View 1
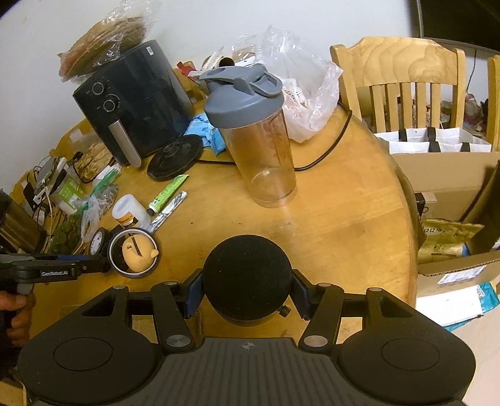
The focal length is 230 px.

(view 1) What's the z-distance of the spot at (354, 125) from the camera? 16.4 inches
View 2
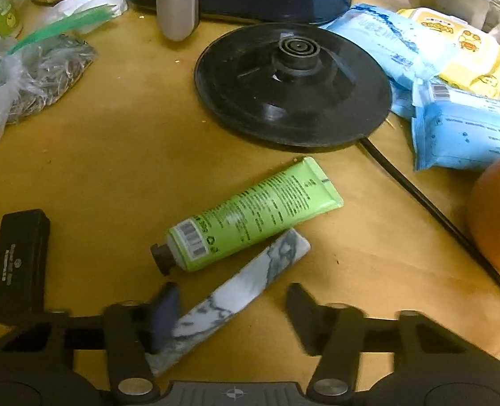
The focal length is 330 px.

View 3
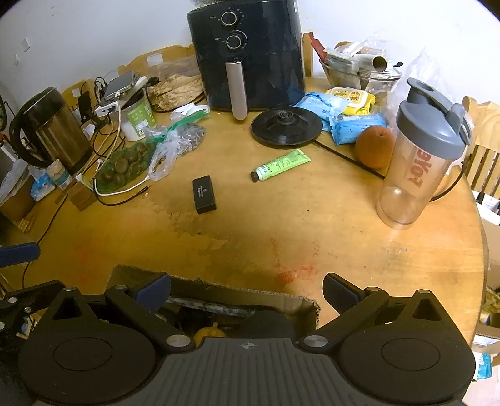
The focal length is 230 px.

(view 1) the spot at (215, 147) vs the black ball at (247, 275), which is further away the spot at (215, 147)
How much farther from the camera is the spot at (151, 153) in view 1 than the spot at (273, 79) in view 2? 14.1 inches
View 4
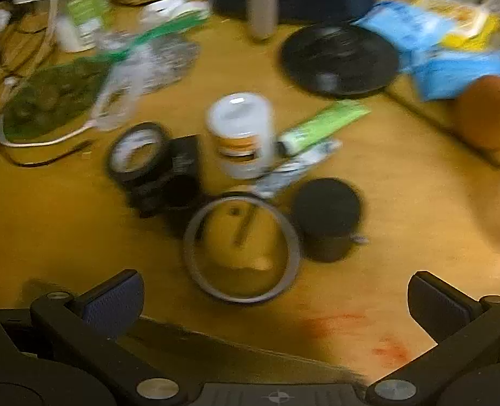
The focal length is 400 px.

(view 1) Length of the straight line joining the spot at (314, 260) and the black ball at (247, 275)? 7.3 inches
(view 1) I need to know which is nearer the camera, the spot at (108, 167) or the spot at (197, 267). the spot at (197, 267)
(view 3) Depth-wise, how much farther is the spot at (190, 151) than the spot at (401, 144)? 10.5 inches
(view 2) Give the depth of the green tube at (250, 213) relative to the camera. 6.9 inches
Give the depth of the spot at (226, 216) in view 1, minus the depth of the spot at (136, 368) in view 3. 13.2 inches
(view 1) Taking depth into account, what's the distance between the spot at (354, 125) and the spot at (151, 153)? 20.1 inches
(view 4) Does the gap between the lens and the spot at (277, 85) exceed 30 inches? no
